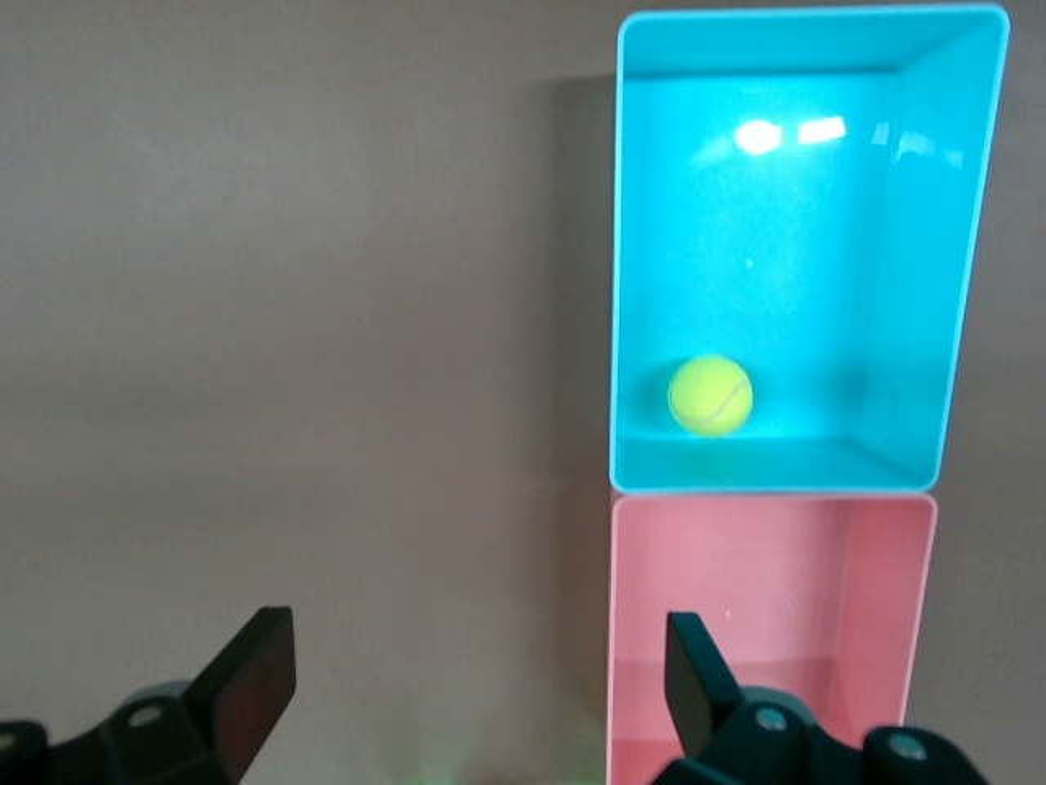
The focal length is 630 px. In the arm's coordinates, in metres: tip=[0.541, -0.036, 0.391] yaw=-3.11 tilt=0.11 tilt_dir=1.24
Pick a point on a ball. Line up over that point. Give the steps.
Ball: pixel (710, 391)
Spot straight below the gripper: (527, 366)
Offset right in the image ≈ 0.144 m
Offset up in the image ≈ -0.012 m
Image right, in the arm's axes = (cos(yaw), sin(yaw)) = (cos(-3.11), sin(-3.11)) = (-1.000, -0.032)
Image up, in the arm's axes = (-sin(yaw), cos(yaw)) = (0.032, -1.000)
Move = offset right × image right + offset up × image up = 0.144 × (-1.000, -0.032) + (-0.012) × (0.032, -1.000) = (-0.144, 0.007) m
New position = tip + move = (0.541, -0.036) + (-0.144, 0.007) = (0.397, -0.029) m
Distance to move = √((-0.144)² + 0.007²) = 0.144 m
Lined up to begin with (within 0.02 m)? 0.144 ≥ 0.02, so no
